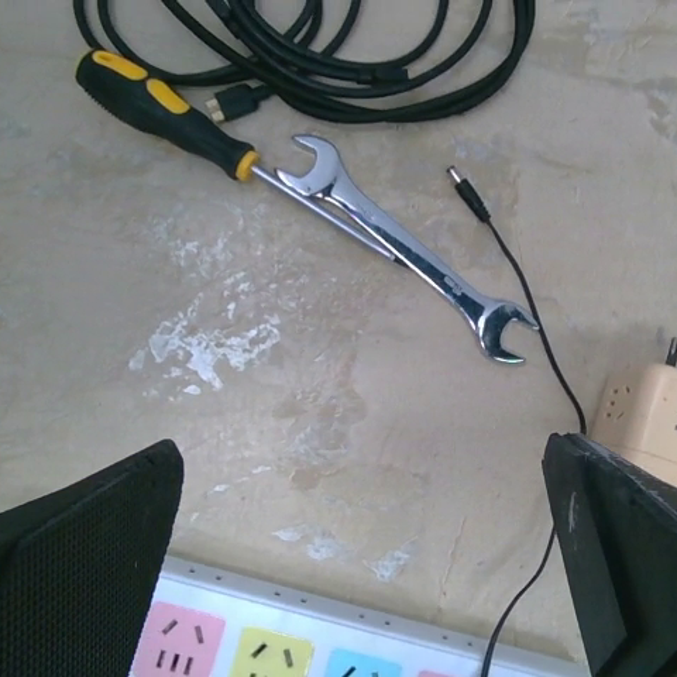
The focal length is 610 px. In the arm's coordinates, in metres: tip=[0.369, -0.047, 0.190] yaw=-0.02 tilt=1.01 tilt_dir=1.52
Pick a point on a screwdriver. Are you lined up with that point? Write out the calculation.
Screwdriver: at (136, 98)
Where the gripper would land, going straight down: (367, 445)
Offset right in the image: about -0.121 m
Offset up in the image: about 0.173 m
Image right, in the arm's axes = (cos(yaw), sin(yaw)) = (cos(-0.02), sin(-0.02)) = (1.000, -0.020)
Image up, in the arm's axes = (-sin(yaw), cos(yaw)) = (0.020, 1.000)
Move = offset right * image right + offset up * image up = -0.121 * (1.000, -0.020) + 0.173 * (0.020, 1.000) = (-0.118, 0.175) m
Goal = tip + move = (0.369, -0.047) + (-0.118, 0.175) = (0.251, 0.128) m
Distance to move = sqrt((-0.118)^2 + 0.175^2) = 0.211 m
Lined up (within 0.02 m)? 0.211 >= 0.02, so no
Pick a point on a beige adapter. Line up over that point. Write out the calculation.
Beige adapter: at (672, 416)
Where the gripper would land, going straight down: (367, 445)
Offset right in the image: about 0.137 m
Offset up in the image: about 0.014 m
Image right, in the arm's axes = (cos(yaw), sin(yaw)) = (cos(-0.02), sin(-0.02)) = (1.000, -0.020)
Image up, in the arm's axes = (-sin(yaw), cos(yaw)) = (0.020, 1.000)
Move = offset right * image right + offset up * image up = 0.137 * (1.000, -0.020) + 0.014 * (0.020, 1.000) = (0.137, 0.011) m
Goal = tip + move = (0.369, -0.047) + (0.137, 0.011) = (0.506, -0.036) m
Distance to move = sqrt(0.137^2 + 0.011^2) = 0.137 m
Already lined up (within 0.02 m)? 0.137 >= 0.02, so no
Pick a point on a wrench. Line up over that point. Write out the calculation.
Wrench: at (327, 184)
Where the gripper would land, going straight down: (367, 445)
Offset right in the image: about -0.025 m
Offset up in the image: about 0.140 m
Image right, in the arm's axes = (cos(yaw), sin(yaw)) = (cos(-0.02), sin(-0.02)) = (1.000, -0.020)
Image up, in the arm's axes = (-sin(yaw), cos(yaw)) = (0.020, 1.000)
Move = offset right * image right + offset up * image up = -0.025 * (1.000, -0.020) + 0.140 * (0.020, 1.000) = (-0.022, 0.141) m
Goal = tip + move = (0.369, -0.047) + (-0.022, 0.141) = (0.347, 0.094) m
Distance to move = sqrt((-0.022)^2 + 0.141^2) = 0.143 m
Already lined up (within 0.02 m)? 0.143 >= 0.02, so no
